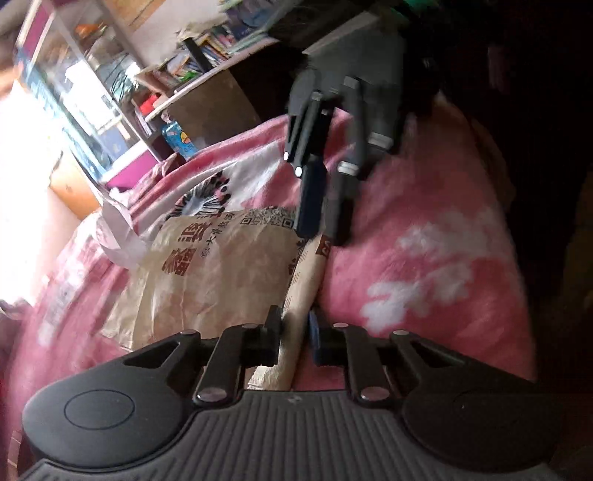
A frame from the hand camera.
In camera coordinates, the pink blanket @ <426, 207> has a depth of 0.161 meters.
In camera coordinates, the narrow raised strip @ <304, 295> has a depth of 0.157 meters.
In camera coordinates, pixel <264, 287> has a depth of 0.179 meters.
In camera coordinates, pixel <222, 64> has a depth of 0.795 meters.
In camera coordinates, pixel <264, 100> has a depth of 0.944 meters.
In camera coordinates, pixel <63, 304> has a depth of 0.389 meters.
